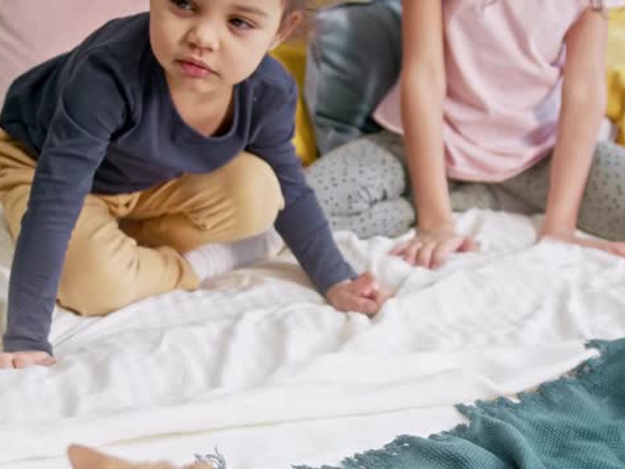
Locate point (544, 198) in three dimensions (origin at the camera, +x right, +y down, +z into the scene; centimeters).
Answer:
(35, -5, 146)

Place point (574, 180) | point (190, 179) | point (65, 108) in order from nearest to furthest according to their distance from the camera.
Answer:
point (65, 108), point (190, 179), point (574, 180)

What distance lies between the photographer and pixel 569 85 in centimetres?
141

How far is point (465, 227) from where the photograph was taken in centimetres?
138

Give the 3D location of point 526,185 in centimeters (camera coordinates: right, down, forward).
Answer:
(32, -7, 148)

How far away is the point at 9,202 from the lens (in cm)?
114

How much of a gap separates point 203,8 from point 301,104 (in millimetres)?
653

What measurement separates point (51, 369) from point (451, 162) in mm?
725

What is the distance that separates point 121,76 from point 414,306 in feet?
1.31

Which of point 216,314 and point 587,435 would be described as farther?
point 216,314

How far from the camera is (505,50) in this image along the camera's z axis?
1.41m

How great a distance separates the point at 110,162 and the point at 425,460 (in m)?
0.53

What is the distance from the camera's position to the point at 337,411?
826 millimetres

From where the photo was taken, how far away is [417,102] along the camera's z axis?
4.54 feet

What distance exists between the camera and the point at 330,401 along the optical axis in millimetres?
829

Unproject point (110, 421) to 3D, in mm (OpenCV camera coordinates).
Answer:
(-157, 145, 759)

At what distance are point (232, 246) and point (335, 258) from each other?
16 centimetres

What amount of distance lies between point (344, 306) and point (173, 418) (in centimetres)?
37

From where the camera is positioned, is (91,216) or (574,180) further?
(574,180)

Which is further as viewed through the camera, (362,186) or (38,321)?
(362,186)

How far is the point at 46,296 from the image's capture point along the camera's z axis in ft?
3.10

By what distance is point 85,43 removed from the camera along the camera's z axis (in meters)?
1.07

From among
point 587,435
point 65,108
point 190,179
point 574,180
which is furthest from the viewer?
point 574,180
